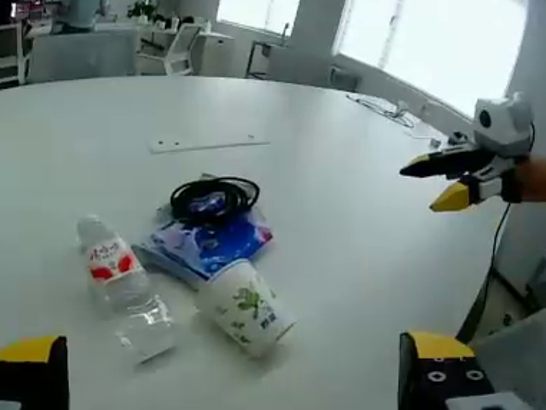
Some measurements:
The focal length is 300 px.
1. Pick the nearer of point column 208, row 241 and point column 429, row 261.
Point column 208, row 241
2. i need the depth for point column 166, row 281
Roughly 31.7 cm
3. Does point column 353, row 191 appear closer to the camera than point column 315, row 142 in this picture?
Yes
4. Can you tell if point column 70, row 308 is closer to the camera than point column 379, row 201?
Yes
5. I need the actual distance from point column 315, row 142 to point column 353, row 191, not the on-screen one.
Roughly 23.6 cm
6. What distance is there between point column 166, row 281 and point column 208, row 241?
Roughly 7.0 cm
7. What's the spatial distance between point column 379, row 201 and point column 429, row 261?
Roughly 18.1 cm
